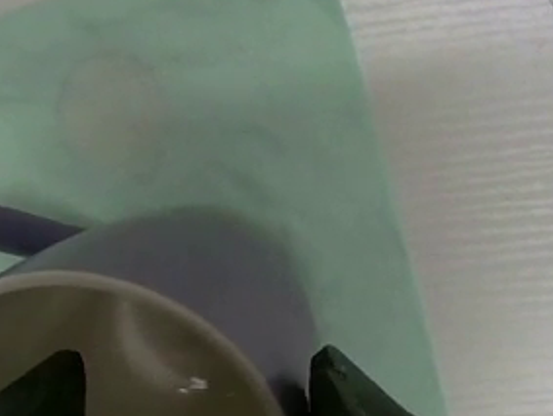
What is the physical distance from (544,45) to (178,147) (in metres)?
0.108

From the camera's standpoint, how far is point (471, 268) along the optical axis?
23.2 centimetres

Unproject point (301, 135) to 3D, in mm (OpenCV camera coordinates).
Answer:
(7, -21, 232)

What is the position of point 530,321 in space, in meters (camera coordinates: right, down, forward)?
(0.075, 0.034, 0.233)

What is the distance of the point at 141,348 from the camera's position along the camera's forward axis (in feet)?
0.713

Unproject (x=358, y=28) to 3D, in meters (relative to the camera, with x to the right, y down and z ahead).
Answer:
(0.023, -0.051, 0.224)

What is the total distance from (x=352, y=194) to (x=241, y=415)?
74mm

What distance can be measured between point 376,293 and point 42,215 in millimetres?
110

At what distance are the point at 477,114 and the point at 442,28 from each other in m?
0.026

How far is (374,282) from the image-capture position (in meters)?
0.237

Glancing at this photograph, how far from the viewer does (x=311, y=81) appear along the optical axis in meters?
0.229

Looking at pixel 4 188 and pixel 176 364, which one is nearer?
pixel 176 364

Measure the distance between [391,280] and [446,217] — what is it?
0.025 m

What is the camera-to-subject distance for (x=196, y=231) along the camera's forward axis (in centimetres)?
22.3

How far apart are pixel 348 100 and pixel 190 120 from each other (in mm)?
48

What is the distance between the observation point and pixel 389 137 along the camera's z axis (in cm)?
22.9

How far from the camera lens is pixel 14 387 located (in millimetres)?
114

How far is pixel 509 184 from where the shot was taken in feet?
0.743

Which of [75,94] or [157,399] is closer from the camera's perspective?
[157,399]

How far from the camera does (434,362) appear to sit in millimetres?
239
